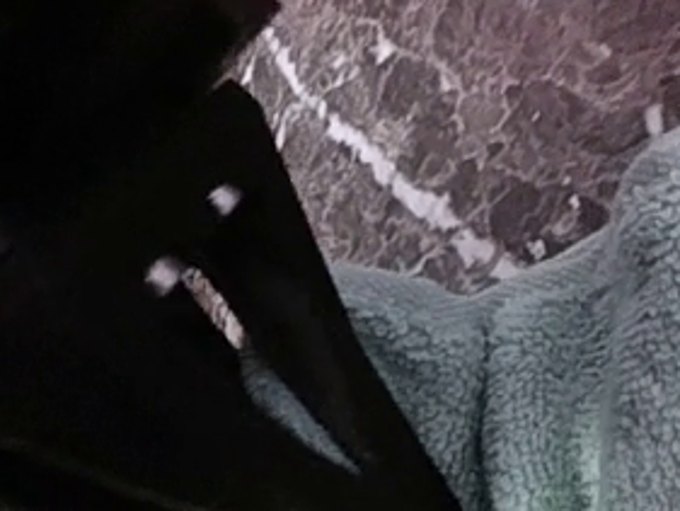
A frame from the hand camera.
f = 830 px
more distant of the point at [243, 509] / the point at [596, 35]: the point at [596, 35]
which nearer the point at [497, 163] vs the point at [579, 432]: the point at [579, 432]
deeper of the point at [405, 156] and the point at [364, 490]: the point at [405, 156]
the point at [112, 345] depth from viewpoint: 78 mm
